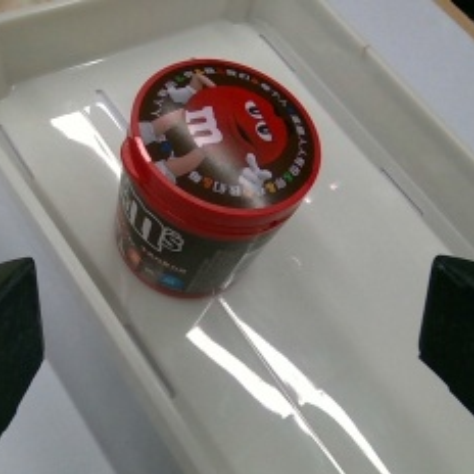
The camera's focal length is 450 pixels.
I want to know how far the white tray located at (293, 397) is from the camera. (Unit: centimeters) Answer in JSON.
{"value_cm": 19.0}
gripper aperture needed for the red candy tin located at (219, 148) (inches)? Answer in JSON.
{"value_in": 2.2}
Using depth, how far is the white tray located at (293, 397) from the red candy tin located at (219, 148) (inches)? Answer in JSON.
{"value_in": 4.5}
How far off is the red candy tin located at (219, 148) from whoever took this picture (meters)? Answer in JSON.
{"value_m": 0.137}
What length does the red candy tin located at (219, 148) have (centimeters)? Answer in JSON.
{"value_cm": 9.1}
